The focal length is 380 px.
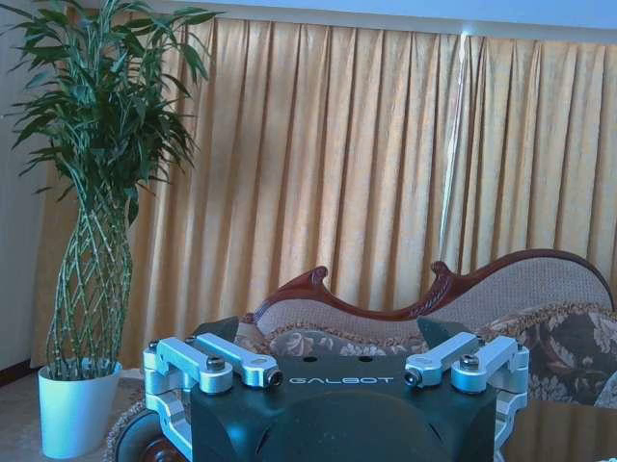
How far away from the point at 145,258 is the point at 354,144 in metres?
1.48

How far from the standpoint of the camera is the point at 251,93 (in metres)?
2.35

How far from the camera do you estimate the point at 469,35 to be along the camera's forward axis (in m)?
2.30

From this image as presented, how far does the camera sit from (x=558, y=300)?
5.466 ft

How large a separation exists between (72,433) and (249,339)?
2.869ft

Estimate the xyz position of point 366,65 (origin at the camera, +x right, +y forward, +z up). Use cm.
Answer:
(34.9, 232.8, 105.1)

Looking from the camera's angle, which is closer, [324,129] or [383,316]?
[383,316]

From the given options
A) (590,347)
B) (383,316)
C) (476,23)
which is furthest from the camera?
(476,23)

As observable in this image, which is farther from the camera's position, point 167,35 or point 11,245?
point 11,245

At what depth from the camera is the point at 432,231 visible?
2.29 metres

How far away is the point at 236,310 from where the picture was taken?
7.710 feet

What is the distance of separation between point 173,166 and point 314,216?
0.94 metres

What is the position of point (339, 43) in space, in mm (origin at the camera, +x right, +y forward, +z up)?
(183, 2337, 1194)

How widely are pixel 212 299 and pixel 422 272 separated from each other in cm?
130.4

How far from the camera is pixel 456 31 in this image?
227.0cm

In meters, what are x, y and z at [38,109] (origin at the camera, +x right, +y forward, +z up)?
(-1.108, 1.531, 0.518)

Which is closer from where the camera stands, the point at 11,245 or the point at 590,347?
the point at 590,347

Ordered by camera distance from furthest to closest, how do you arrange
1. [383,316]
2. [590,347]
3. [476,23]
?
[476,23] > [383,316] > [590,347]

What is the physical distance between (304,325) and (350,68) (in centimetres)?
161.7

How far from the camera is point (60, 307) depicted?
1.60m

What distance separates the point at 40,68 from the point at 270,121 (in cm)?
134.8

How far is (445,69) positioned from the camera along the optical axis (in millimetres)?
2290

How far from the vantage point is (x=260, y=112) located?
2354mm
